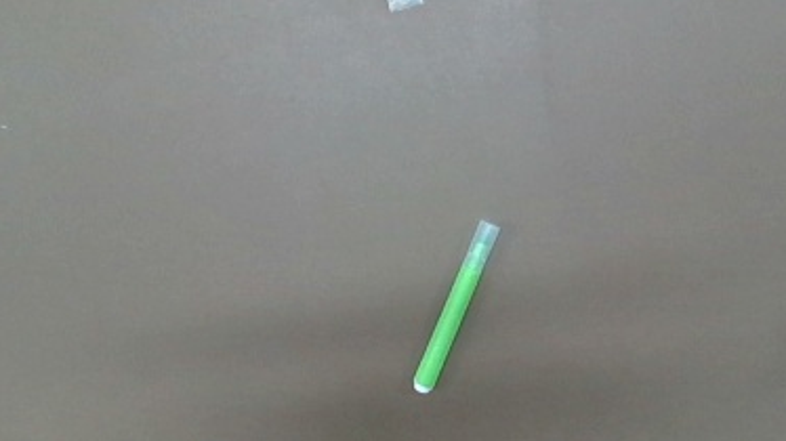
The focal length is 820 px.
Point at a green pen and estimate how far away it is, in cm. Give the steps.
Pixel: (469, 276)
Edge pixels: (420, 391), (491, 224)
Apparent size = √((491 − 420)² + (391 − 224)²) = 181 px
Actual size ≈ 13.0 cm
Depth = focal length × actual size / apparent size = 820 × 13.0 / 181 = 58.9 cm
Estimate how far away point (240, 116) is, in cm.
57.9
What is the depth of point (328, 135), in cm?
57.9
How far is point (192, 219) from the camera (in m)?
0.587
